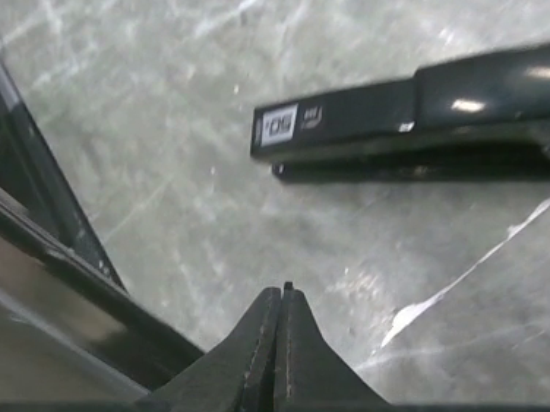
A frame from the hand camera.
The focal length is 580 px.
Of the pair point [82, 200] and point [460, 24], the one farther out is point [82, 200].
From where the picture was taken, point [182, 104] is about thirteen inches away.
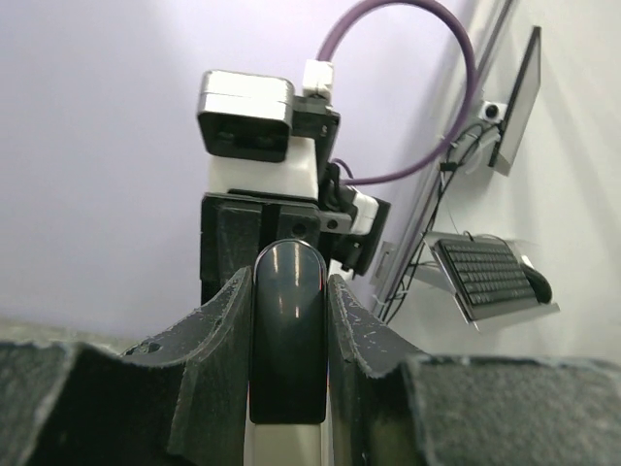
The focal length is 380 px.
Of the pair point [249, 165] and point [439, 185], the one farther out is point [439, 185].
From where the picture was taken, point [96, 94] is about twenty-four inches away.
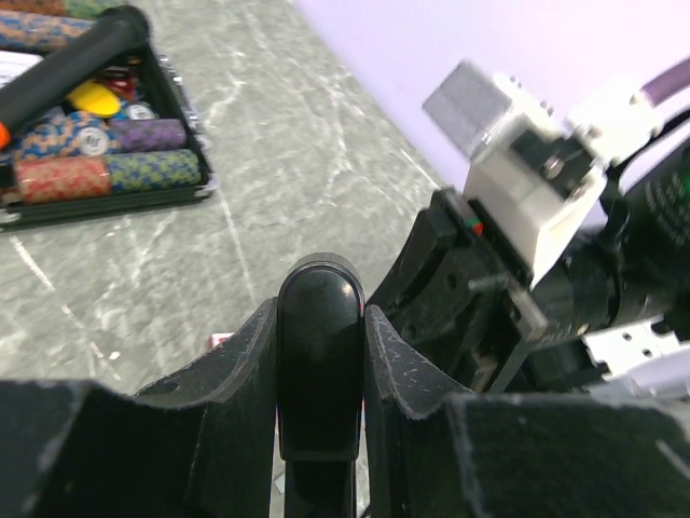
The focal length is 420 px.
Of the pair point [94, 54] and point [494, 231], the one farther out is point [94, 54].
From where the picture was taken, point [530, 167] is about five inches away.
